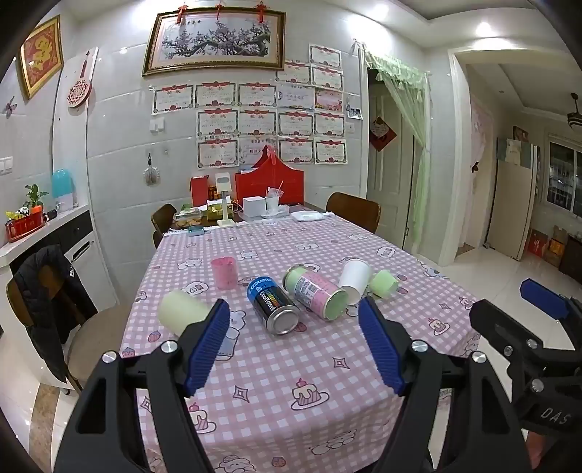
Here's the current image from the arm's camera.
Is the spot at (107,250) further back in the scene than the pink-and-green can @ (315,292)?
Yes
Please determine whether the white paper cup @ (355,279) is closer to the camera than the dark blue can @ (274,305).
No
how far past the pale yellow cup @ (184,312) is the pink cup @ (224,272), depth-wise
6 inches, approximately.
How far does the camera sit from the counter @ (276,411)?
Close to 9 inches.
